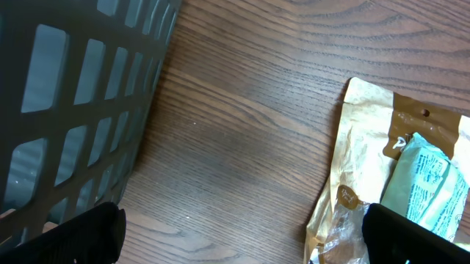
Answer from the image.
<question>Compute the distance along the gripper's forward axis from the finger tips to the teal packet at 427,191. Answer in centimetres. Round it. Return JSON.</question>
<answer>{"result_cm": 8}</answer>
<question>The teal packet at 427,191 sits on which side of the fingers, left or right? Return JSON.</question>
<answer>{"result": "right"}</answer>
